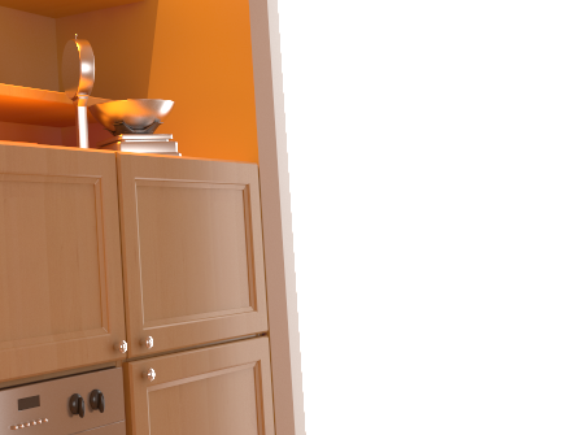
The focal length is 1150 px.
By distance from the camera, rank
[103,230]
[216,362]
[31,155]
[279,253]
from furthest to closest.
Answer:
[279,253], [216,362], [103,230], [31,155]

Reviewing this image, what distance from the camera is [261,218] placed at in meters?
2.81

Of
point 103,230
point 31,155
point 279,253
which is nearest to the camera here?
point 31,155

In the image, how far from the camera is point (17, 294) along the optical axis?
6.53ft

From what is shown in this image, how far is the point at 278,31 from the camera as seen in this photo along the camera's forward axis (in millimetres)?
4311

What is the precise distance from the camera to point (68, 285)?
6.95 ft

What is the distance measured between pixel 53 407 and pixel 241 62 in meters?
1.11

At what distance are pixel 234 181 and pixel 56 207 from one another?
26.2 inches

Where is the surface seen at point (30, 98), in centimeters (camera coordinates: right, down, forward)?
(-57, -26, 251)

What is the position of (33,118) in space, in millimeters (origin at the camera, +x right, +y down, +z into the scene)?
(-647, -248, 2851)

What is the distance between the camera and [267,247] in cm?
282

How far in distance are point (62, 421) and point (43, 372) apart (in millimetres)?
108

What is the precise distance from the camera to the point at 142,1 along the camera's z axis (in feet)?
9.72

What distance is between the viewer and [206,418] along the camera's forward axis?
99.6 inches

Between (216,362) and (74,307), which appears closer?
(74,307)

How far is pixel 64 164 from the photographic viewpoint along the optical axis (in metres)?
2.12

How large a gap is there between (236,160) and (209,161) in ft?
0.81

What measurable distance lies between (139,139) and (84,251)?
422mm

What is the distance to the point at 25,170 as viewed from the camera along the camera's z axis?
2.01m

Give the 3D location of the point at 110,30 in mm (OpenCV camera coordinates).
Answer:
(-474, -495, 3009)

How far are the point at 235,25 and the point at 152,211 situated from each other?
2.17ft

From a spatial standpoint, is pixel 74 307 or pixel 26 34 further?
pixel 26 34

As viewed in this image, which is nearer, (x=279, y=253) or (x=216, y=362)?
(x=216, y=362)
